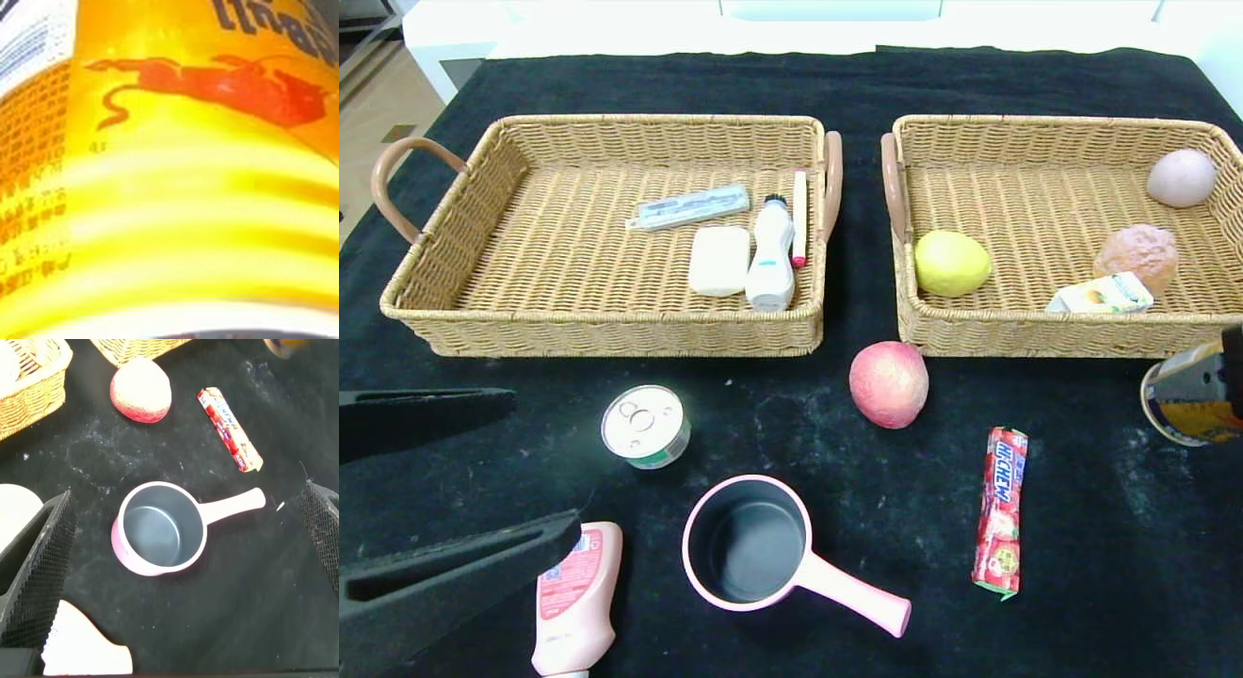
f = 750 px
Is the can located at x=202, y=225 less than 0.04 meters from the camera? No
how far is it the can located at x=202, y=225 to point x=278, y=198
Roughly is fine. Roughly 0.01 meters
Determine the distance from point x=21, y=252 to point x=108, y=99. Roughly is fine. Roughly 0.02 meters
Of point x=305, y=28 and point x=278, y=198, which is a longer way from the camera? Point x=305, y=28
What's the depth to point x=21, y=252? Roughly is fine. Roughly 0.08 meters
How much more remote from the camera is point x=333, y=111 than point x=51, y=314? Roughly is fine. Roughly 0.02 meters
